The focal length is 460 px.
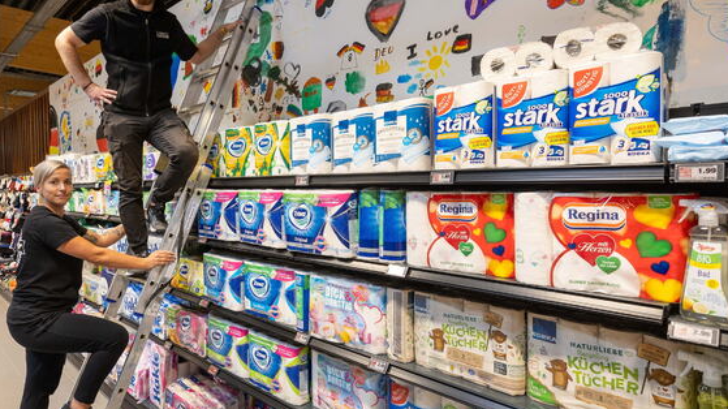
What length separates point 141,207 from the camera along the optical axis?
267 cm

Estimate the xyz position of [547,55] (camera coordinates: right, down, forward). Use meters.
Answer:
(0.59, -0.49, 1.58)

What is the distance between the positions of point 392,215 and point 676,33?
116 centimetres

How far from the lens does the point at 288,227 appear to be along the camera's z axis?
2199 mm

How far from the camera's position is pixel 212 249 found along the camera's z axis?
3.11 metres

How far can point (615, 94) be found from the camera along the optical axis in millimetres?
1331

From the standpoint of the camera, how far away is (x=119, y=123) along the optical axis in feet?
8.52

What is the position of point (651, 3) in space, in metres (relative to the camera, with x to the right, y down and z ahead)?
(1.01, -0.71, 1.76)

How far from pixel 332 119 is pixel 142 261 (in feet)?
3.95

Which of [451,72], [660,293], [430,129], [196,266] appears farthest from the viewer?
[196,266]

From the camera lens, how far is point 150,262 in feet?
7.34

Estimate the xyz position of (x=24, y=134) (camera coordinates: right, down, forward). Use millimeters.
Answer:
(-8118, -1667, 10170)

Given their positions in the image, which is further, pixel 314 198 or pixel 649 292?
pixel 314 198

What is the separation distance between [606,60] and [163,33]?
92.1 inches

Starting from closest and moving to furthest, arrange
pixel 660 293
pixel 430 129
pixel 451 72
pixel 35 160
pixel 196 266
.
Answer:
pixel 660 293
pixel 430 129
pixel 451 72
pixel 196 266
pixel 35 160

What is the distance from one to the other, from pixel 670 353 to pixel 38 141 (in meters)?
11.1

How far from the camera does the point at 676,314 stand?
4.20 ft

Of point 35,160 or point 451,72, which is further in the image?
point 35,160

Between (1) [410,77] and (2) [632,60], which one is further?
(1) [410,77]

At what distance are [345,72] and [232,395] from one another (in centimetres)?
216

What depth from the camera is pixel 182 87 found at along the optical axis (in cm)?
403

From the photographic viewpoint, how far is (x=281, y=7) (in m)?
3.17

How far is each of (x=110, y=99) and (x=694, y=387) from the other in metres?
2.88
